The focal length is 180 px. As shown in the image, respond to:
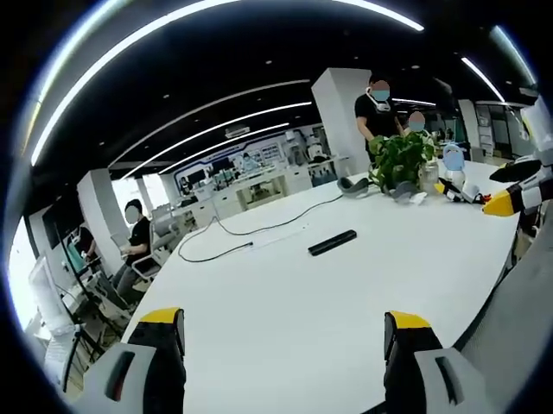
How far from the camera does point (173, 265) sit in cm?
71.9

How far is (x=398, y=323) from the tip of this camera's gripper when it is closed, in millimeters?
82

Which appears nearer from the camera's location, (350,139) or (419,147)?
(419,147)

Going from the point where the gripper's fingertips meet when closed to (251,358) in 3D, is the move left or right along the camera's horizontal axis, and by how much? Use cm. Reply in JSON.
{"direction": "left", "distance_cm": 5.5}

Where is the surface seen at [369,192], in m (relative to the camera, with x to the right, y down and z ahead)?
(0.402, -0.130, 0.806)

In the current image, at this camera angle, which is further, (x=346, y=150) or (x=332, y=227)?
(x=346, y=150)

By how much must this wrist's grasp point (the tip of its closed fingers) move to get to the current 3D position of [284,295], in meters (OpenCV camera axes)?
(0.000, 0.117, 0.255)

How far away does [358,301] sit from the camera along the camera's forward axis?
29.8 cm

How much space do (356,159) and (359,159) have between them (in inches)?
2.13

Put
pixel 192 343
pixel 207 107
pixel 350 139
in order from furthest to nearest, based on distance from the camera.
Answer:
pixel 207 107 → pixel 350 139 → pixel 192 343

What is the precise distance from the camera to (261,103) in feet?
10.939

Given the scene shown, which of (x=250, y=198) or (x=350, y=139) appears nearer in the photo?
(x=350, y=139)

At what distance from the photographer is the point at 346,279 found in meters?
0.363

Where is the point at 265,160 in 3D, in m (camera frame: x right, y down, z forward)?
(-0.544, -1.605, 4.774)

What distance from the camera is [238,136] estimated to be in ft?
15.383

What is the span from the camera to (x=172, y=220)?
2349mm

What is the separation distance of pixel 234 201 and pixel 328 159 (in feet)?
5.413

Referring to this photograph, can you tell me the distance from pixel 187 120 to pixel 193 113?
27.0cm

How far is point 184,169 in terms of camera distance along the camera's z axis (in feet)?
15.335

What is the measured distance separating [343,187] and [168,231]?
2.523 meters

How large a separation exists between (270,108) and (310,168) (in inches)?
84.66

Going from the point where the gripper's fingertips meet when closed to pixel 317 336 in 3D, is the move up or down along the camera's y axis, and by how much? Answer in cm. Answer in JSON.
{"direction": "down", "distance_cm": 14.5}

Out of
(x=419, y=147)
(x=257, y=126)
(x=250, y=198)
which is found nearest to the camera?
(x=419, y=147)

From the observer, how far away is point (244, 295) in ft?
1.364

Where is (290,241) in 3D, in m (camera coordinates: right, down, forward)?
(0.017, 0.072, 0.615)

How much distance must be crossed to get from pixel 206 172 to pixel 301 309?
16.623ft

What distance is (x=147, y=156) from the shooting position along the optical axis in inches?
137.67
